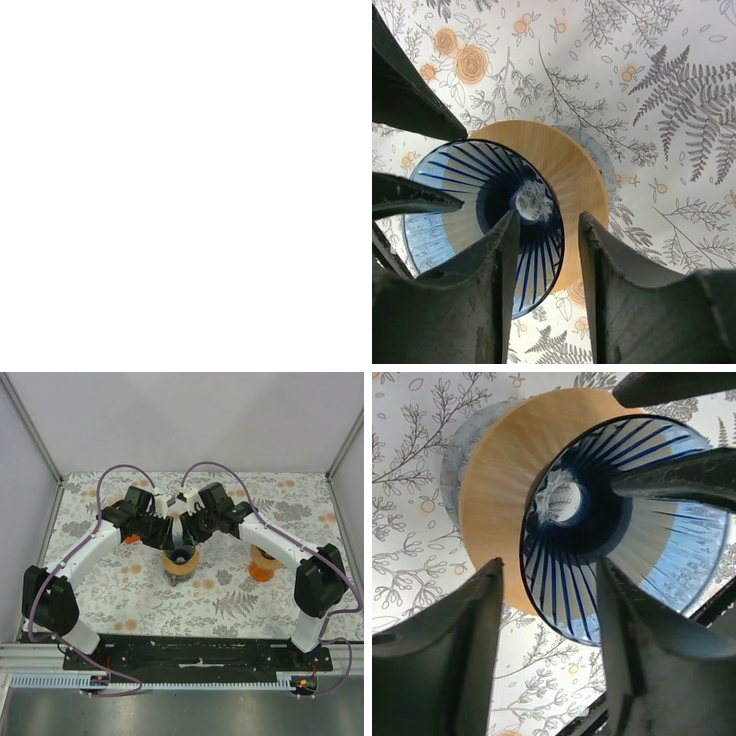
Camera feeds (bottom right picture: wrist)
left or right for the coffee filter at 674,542 right
